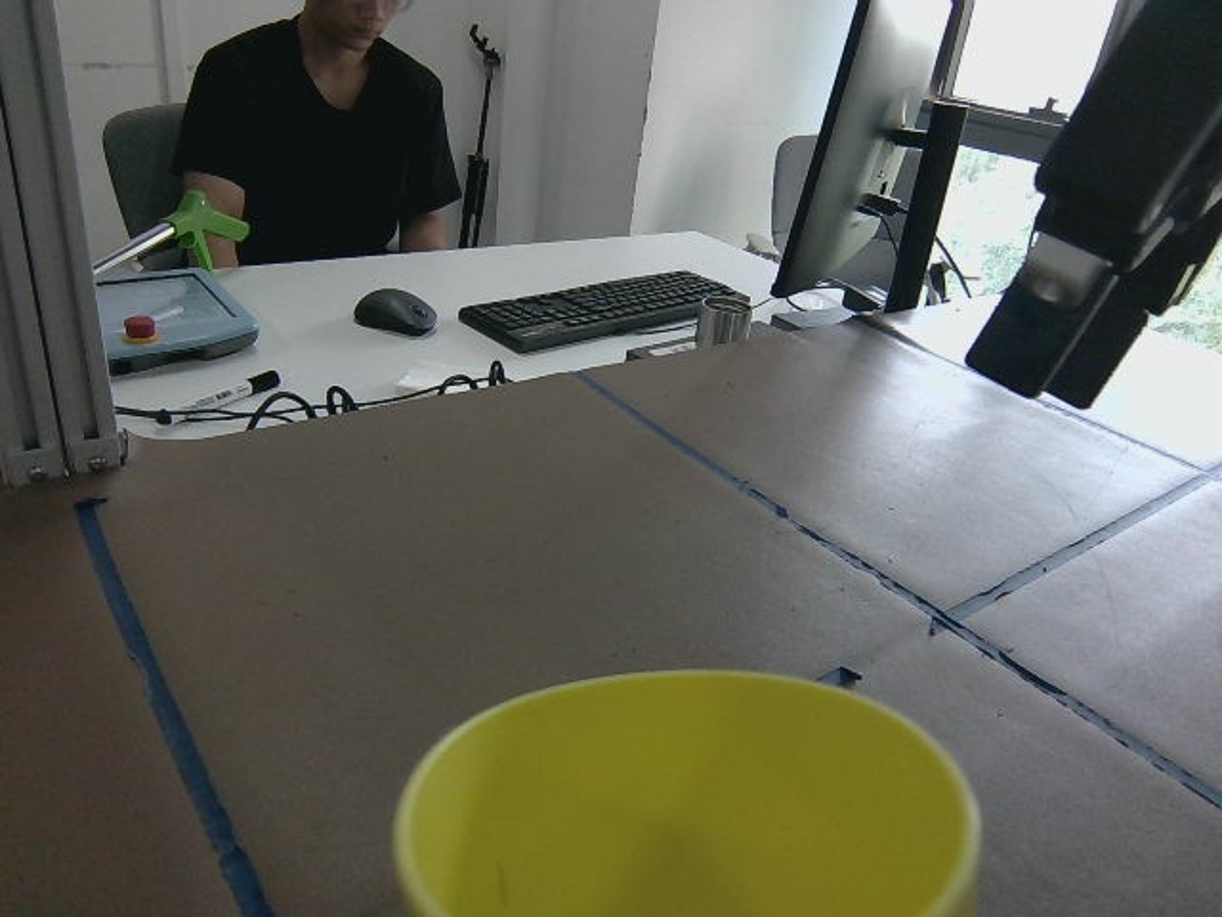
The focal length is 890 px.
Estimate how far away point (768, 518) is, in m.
0.617
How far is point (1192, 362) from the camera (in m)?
1.046
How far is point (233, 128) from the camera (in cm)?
146.9
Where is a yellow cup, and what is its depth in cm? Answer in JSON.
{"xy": [655, 793], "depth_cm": 17.0}
